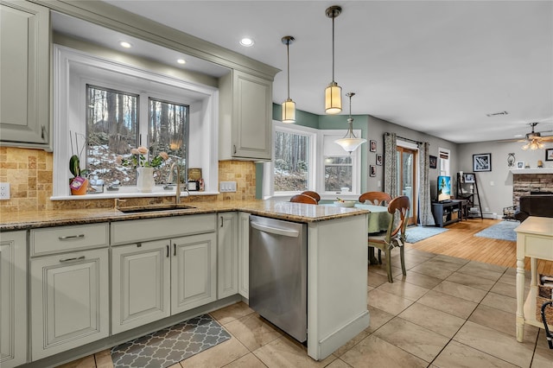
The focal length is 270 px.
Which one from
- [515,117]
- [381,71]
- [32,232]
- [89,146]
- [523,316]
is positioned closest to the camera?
[32,232]

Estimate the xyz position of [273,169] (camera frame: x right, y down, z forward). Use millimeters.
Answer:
(-48, -228, 4281)

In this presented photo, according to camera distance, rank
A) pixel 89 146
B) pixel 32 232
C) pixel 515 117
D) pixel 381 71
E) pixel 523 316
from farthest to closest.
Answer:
pixel 515 117 → pixel 381 71 → pixel 89 146 → pixel 523 316 → pixel 32 232

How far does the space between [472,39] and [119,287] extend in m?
3.64

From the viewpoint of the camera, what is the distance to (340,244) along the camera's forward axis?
1.89 m

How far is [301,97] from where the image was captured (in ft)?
13.8

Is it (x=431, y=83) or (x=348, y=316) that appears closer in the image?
(x=348, y=316)

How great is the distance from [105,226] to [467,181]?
33.5 feet

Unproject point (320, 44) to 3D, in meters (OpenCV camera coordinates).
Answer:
(0.44, -1.37, 2.62)

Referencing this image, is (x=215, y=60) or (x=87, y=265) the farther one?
(x=215, y=60)

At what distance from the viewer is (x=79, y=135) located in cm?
244

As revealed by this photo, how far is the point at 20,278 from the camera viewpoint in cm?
152

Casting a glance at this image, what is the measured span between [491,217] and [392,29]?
8735 millimetres

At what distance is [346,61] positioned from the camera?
3.00m

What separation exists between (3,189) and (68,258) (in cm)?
85

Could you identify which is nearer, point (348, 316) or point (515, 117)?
point (348, 316)

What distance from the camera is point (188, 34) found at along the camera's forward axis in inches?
97.0

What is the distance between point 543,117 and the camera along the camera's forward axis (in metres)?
5.40

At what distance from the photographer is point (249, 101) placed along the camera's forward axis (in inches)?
119

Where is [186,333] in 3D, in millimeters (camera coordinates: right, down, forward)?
(-692, 1149, 2049)

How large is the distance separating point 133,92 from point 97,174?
3.00ft

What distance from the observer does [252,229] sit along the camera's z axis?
2234 millimetres

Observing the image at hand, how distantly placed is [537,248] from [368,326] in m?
1.29
